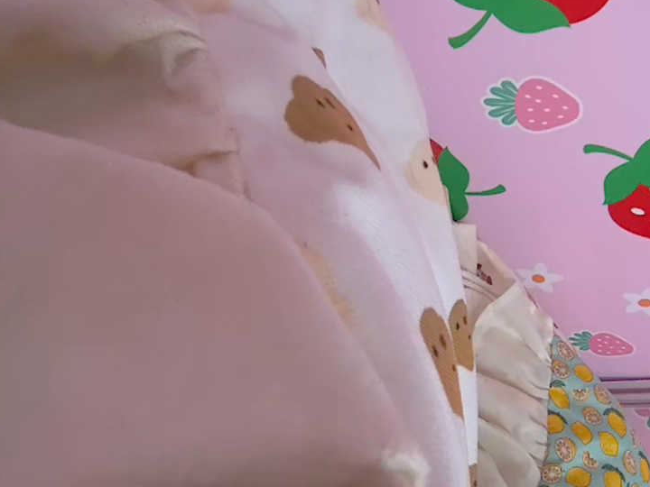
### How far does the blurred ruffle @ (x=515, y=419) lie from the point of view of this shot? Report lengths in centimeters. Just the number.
50.6

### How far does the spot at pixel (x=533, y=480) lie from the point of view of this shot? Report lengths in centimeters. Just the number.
48.9

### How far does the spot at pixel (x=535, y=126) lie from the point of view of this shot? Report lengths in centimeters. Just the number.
60.0

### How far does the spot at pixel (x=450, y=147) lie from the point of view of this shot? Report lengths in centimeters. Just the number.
66.3

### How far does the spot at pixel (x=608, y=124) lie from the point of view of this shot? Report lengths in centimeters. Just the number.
56.5

